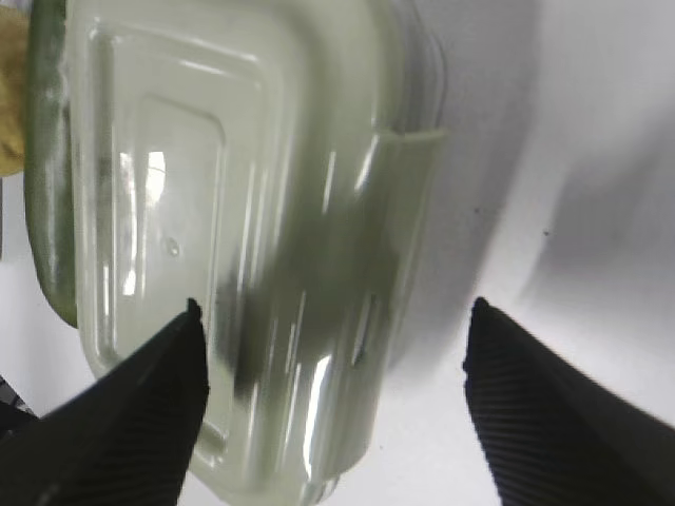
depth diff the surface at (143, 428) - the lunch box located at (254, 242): -0.029 meters.
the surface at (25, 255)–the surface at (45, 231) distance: 0.141 meters.
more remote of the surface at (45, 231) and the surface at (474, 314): The surface at (45, 231).
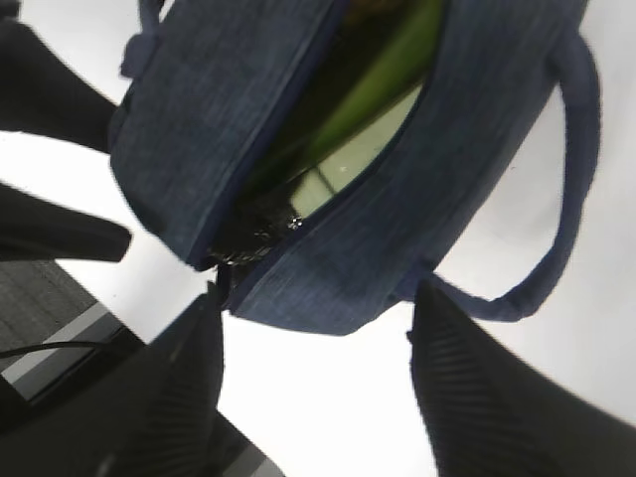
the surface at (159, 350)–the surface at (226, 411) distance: 0.328 meters.
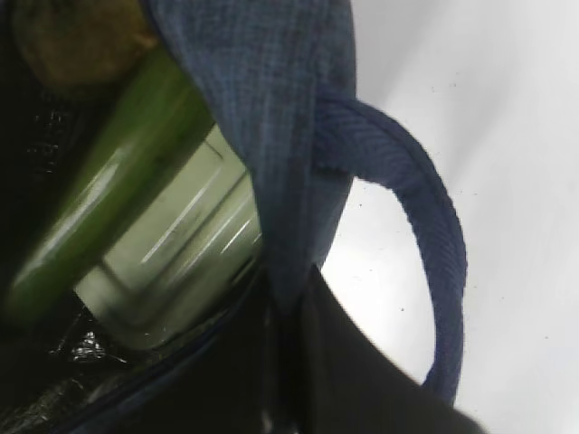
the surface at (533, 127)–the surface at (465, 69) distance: 0.055 meters.
